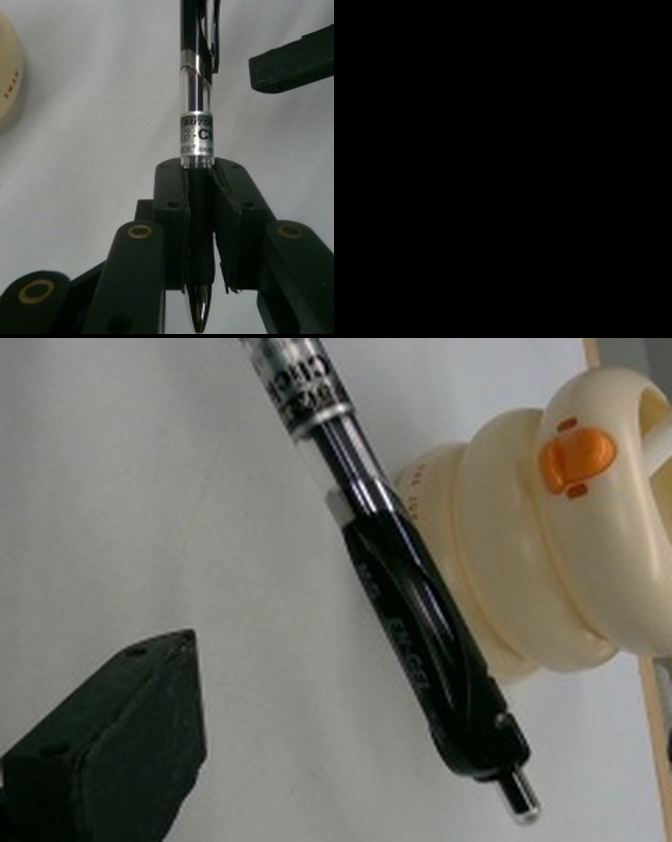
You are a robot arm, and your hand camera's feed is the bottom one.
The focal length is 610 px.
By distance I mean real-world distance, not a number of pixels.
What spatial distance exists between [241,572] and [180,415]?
0.050 metres

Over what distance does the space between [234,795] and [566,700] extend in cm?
21.4

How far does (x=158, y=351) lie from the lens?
189 millimetres

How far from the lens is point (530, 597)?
0.194 meters

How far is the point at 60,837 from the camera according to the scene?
0.062 metres

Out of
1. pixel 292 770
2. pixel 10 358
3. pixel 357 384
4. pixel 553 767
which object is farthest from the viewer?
pixel 553 767

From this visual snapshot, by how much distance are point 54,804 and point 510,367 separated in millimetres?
373

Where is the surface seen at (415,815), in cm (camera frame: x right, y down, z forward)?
(2.9, 8.1, 21.3)

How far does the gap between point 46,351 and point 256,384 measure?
0.069m

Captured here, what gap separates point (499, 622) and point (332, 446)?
12.5 cm

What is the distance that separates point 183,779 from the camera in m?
0.088

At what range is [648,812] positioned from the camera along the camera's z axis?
1.173ft

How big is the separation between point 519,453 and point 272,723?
116 millimetres

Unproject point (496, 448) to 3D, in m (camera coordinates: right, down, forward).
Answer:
(0.055, -0.048, 0.204)

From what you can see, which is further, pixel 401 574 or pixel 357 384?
pixel 357 384

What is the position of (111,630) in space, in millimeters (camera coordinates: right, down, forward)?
(-56, 10, 156)

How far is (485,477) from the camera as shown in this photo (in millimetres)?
202

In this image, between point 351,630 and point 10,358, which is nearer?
point 10,358

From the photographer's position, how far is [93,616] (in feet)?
0.504

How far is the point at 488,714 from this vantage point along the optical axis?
97mm

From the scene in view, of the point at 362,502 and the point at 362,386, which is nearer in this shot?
the point at 362,502

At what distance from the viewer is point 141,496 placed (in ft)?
0.563

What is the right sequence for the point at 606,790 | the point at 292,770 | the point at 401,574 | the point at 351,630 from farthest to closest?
the point at 606,790, the point at 351,630, the point at 292,770, the point at 401,574
